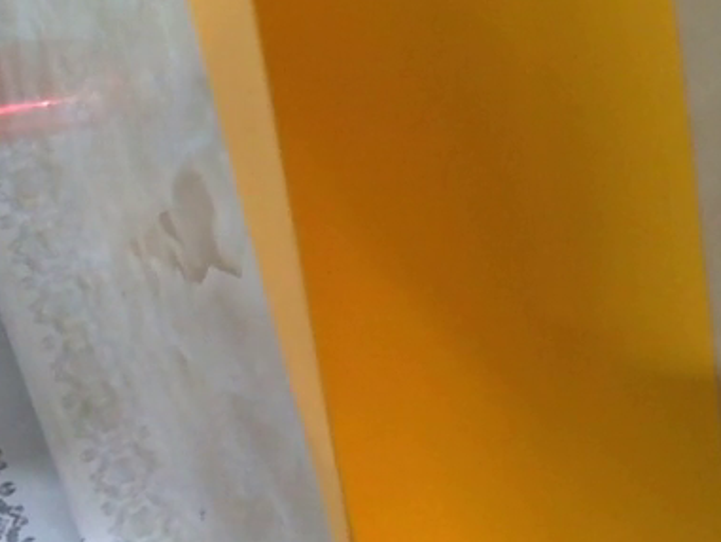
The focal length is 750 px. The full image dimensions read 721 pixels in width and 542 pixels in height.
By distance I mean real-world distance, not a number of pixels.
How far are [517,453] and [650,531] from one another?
17 mm

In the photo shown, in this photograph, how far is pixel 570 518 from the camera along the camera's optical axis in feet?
0.284

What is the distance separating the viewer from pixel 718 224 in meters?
0.069

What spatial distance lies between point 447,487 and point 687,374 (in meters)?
0.030

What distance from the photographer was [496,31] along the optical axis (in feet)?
0.246

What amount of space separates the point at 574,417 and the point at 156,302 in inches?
6.65

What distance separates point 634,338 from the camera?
0.255ft

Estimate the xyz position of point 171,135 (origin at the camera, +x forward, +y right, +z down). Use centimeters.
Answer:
(17.7, -4.4, -3.1)

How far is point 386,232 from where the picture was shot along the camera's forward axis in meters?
0.079

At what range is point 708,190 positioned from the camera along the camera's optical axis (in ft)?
0.225

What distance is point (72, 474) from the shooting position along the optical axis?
57.7cm

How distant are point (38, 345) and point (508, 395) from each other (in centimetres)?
48.0

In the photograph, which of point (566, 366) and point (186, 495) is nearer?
point (566, 366)

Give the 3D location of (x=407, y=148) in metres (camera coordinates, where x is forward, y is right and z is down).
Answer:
(0.078, 0.005, -0.012)

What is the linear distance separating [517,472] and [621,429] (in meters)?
0.013

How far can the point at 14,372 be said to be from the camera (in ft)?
2.236

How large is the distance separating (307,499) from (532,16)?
13.1cm

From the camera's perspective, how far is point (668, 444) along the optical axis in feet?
0.255

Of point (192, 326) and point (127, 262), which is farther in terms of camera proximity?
point (127, 262)

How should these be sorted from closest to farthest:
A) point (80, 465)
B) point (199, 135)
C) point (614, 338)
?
point (614, 338)
point (199, 135)
point (80, 465)

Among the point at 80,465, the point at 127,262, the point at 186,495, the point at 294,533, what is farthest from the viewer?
the point at 80,465

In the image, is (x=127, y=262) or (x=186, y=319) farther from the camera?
(x=127, y=262)

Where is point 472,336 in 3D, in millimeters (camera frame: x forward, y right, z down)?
(83, 12, 7)
